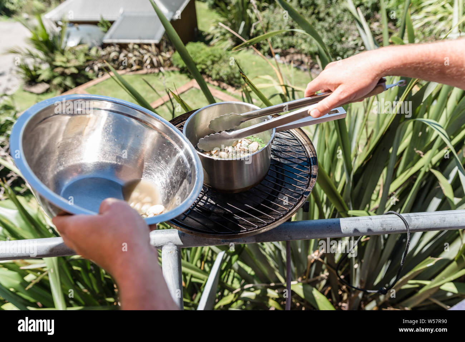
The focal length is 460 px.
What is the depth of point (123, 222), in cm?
53.1
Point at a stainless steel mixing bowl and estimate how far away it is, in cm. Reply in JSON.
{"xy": [102, 154], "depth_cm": 71.2}
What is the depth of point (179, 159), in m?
0.685
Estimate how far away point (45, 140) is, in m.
0.635
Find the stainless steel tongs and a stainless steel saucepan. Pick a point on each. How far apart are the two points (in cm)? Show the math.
Stainless steel tongs: pixel (274, 122), depth ≈ 70.2 cm
Stainless steel saucepan: pixel (244, 165), depth ≈ 70.7 cm
Offset in the image plane ≈ 8.1 cm
Depth offset = 70.7 - 70.2 = 0.5 cm
Straight-line distance = √(offset in the image plane² + depth offset²) = √(8.1² + 0.5²) = 8.1 cm
